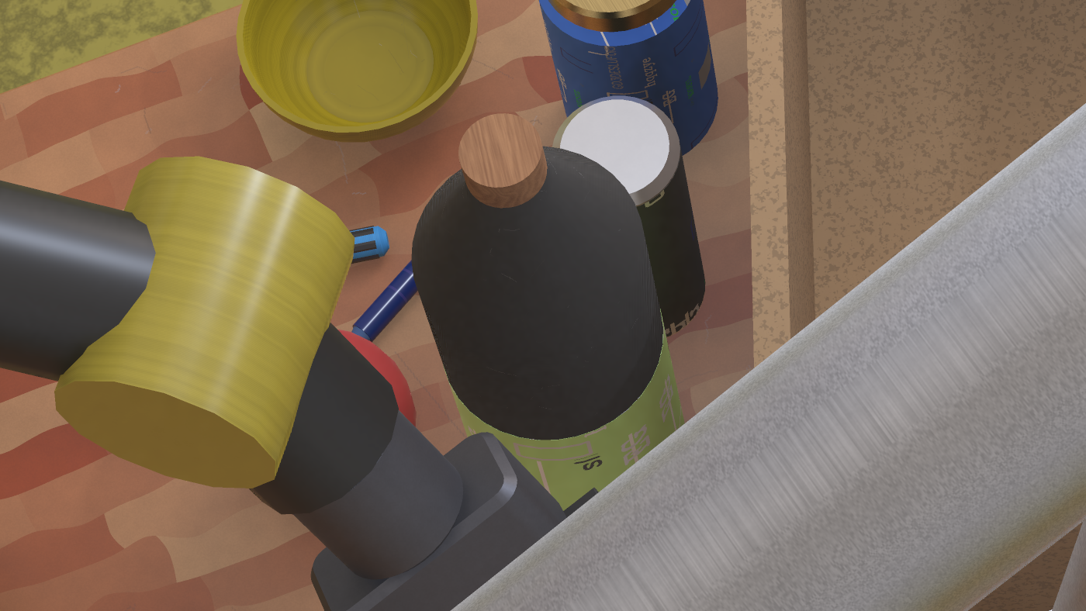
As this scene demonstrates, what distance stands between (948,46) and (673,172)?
21.1 centimetres

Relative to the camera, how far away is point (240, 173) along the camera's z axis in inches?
49.31

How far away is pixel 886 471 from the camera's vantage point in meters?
0.918

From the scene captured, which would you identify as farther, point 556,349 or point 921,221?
point 921,221

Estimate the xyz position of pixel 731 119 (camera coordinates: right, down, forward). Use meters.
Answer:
(0.085, -0.083, 1.700)

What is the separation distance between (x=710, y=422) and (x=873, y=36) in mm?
780

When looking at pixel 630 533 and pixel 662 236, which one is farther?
pixel 662 236

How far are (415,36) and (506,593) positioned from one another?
804mm

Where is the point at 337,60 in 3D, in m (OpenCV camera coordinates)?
(-0.094, -0.112, 1.734)

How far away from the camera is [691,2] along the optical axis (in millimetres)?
1598

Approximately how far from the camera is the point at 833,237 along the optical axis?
166.5cm

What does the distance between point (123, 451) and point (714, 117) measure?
1.587ft

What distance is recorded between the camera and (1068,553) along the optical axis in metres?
1.472

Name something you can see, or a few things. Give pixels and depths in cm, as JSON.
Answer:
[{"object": "bowl", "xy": [356, 61], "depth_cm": 173.2}]

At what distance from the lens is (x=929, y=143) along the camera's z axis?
167.9 cm

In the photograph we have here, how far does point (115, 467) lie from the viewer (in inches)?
65.41

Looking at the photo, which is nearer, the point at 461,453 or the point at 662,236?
the point at 461,453

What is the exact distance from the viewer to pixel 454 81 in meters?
1.679
